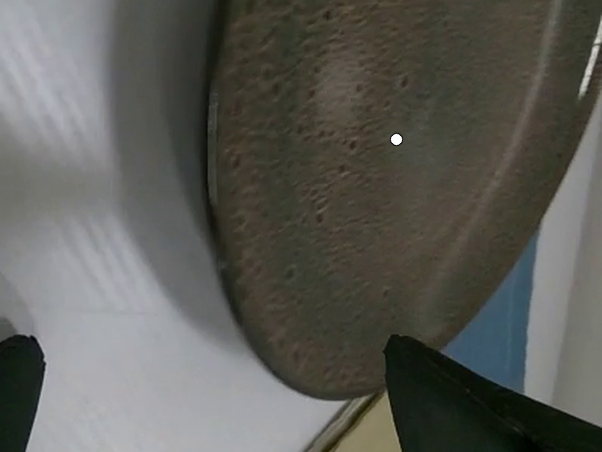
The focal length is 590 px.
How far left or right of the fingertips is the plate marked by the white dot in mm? 65 mm to the right
